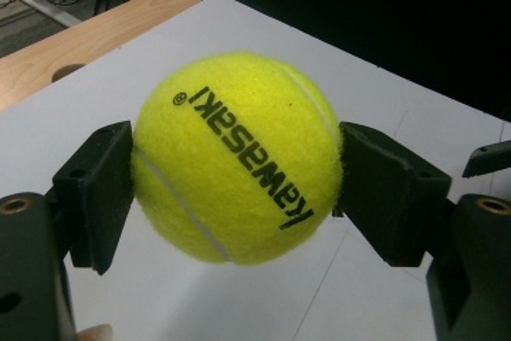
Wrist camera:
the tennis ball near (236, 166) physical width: 0.067 meters
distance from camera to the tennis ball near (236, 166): 0.088 meters
